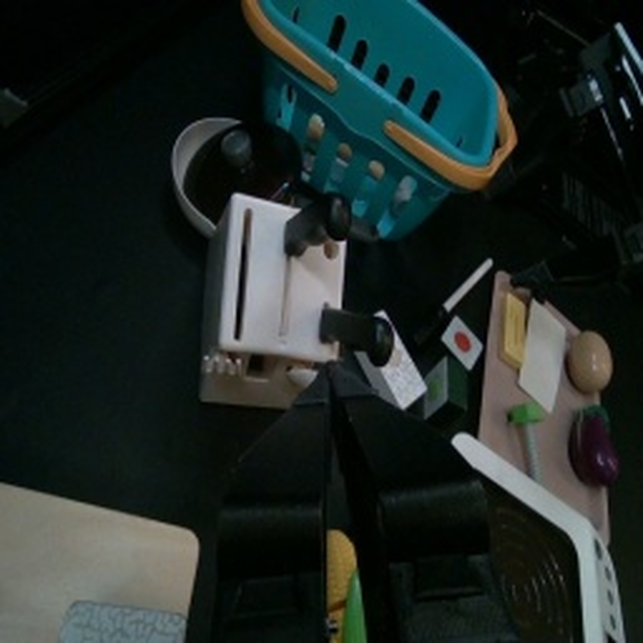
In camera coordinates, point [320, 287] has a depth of 0.275 m.
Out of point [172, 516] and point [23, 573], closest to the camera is point [23, 573].
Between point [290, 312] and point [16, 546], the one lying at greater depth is point [290, 312].
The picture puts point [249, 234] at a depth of 0.262 m.
